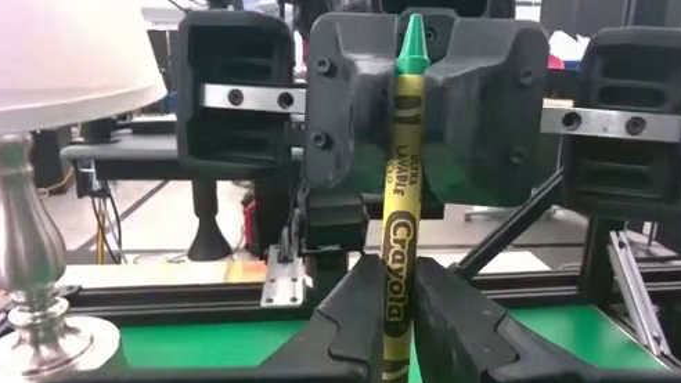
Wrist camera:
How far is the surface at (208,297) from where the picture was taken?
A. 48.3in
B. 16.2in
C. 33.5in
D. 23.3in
D
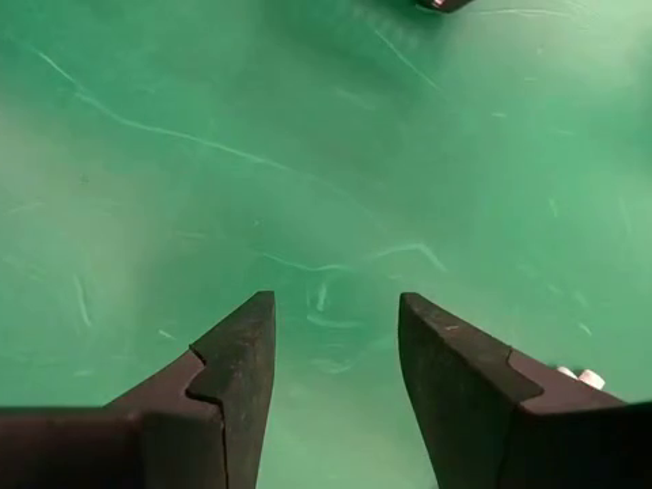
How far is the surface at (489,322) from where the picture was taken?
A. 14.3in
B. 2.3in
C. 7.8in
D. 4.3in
C
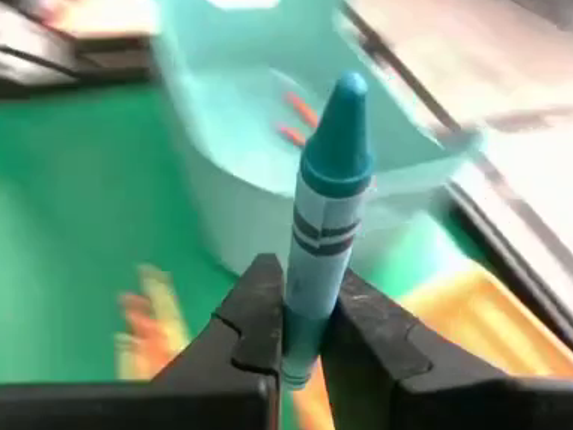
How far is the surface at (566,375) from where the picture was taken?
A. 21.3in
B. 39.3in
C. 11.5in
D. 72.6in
C
